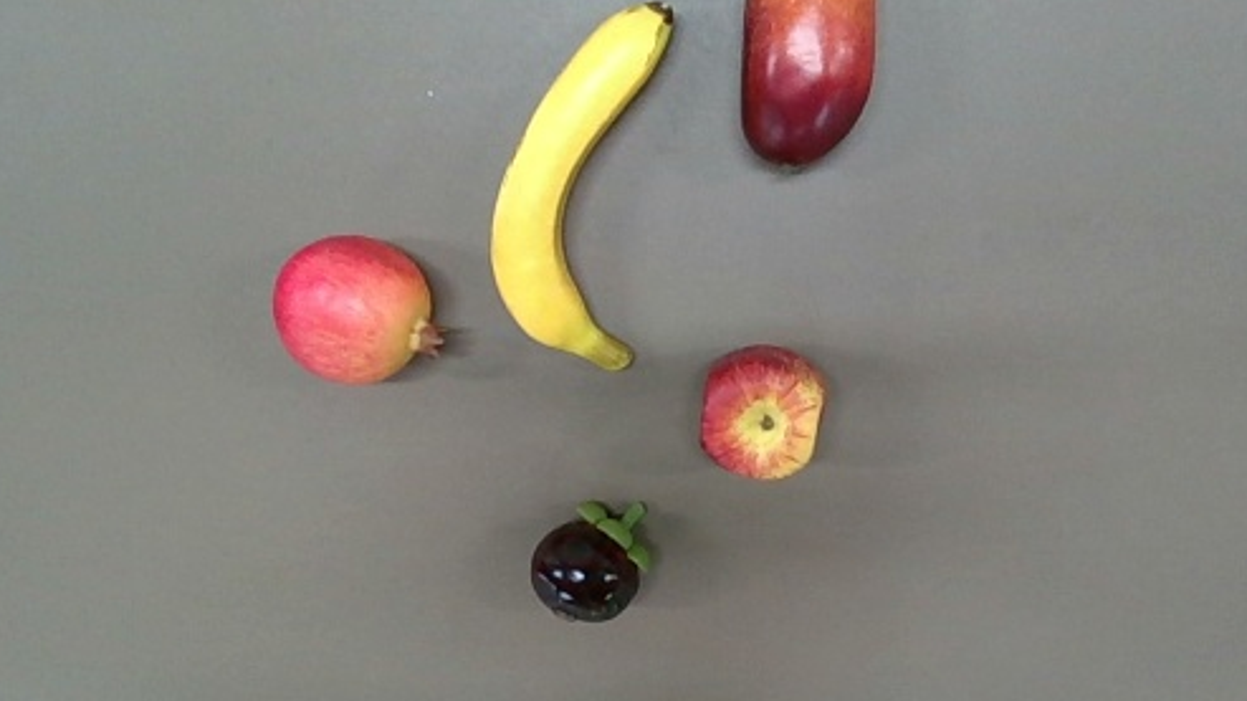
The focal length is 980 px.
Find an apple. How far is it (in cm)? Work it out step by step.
Position in the image: (765, 390)
Endpoints: (746, 477), (774, 348)
Apparent size = sqrt((774 - 746)^2 + (477 - 348)^2) = 132 px
Physical size ≈ 6.9 cm
Distance from the camera = focal length * physical size / apparent size = 980 * 6.9 / 132 = 51.2 cm
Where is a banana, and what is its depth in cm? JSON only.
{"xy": [613, 67], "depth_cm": 48.1}
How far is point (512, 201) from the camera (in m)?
0.498
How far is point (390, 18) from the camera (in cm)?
51.2
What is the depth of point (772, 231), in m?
0.535
